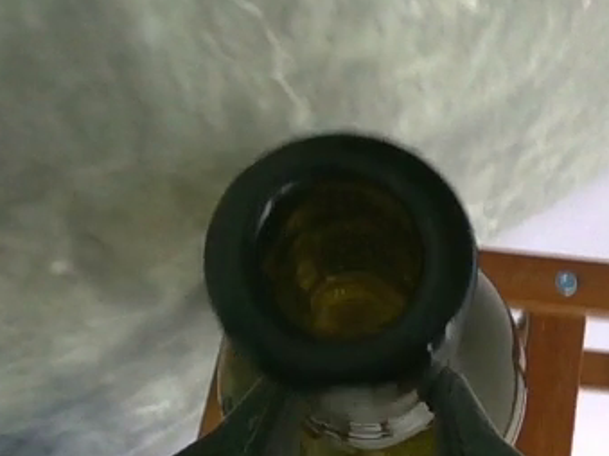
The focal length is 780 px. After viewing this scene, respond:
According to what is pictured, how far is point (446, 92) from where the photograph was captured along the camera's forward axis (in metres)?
0.294

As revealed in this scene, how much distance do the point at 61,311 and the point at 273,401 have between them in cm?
14.8

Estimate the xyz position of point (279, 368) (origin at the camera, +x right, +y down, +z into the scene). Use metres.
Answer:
(-0.003, 0.020, 0.112)

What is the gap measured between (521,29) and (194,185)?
139mm

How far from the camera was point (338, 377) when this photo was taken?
11.1cm

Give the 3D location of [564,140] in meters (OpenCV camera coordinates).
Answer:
(0.156, -0.052, 0.456)

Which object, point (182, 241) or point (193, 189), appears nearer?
point (193, 189)

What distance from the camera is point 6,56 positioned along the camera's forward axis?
0.157 meters

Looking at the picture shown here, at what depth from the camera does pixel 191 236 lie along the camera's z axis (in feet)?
0.859

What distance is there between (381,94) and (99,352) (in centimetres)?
13.8

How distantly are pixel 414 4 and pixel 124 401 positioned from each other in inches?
8.54

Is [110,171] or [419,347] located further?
[110,171]

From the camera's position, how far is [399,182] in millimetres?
116

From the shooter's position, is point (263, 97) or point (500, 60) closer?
point (263, 97)

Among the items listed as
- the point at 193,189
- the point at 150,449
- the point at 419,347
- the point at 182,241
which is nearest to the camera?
the point at 419,347

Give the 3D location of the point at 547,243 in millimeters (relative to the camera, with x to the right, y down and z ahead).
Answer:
(202, 12, 629)

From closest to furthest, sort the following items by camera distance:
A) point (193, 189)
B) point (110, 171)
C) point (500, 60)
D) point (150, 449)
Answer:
1. point (110, 171)
2. point (193, 189)
3. point (500, 60)
4. point (150, 449)

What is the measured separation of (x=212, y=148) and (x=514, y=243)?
17.45 inches

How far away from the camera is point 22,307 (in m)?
0.234

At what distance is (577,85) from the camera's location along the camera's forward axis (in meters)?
0.383

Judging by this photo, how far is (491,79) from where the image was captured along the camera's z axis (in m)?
0.312

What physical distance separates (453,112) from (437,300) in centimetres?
21.5

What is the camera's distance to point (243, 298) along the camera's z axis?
0.372 feet
